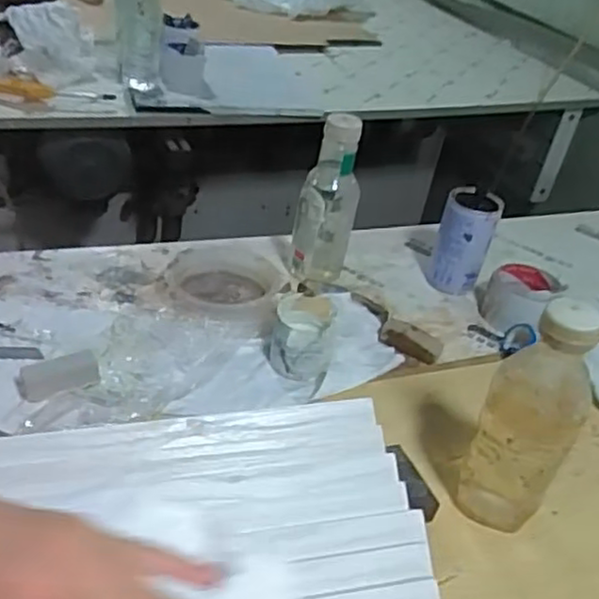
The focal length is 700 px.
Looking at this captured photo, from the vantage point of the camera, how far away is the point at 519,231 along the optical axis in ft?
3.554

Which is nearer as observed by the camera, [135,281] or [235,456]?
[235,456]

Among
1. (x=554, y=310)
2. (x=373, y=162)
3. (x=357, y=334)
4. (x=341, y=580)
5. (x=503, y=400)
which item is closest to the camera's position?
(x=341, y=580)

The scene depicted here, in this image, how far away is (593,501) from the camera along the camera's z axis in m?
0.632

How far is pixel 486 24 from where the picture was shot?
1.924 m

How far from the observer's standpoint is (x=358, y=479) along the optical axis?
393mm

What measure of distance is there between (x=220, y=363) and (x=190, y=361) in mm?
34

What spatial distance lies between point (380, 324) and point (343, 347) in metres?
0.057

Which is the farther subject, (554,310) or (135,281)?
(135,281)

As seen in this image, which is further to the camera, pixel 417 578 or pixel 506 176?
pixel 506 176

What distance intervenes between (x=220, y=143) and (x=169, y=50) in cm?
36.9

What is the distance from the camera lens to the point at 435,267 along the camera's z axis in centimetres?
89.7

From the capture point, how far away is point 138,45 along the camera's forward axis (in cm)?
121.4

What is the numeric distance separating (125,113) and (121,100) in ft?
0.083

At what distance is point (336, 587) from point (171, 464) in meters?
0.110

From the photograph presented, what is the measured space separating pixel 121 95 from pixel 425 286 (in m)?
0.645

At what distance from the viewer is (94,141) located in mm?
1202

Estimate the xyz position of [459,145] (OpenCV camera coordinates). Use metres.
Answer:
(0.417, -0.400, 1.889)

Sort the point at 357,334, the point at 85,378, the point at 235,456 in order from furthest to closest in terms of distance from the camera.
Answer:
the point at 357,334 > the point at 85,378 > the point at 235,456

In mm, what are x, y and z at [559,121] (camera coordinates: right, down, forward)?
(563, -381, 1574)

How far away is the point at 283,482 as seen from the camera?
382mm

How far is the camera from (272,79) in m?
1.434

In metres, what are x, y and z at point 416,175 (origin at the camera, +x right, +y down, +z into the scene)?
(0.322, -0.338, 1.979)
